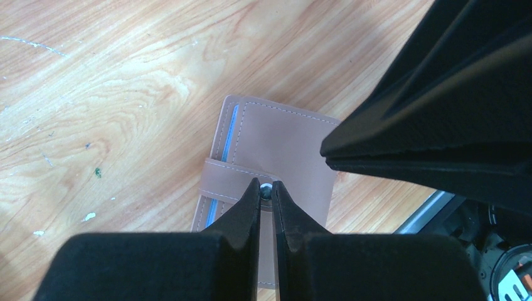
1. What's the z-distance of the tan card holder at column 270, row 134 from the camera?
6.9 inches
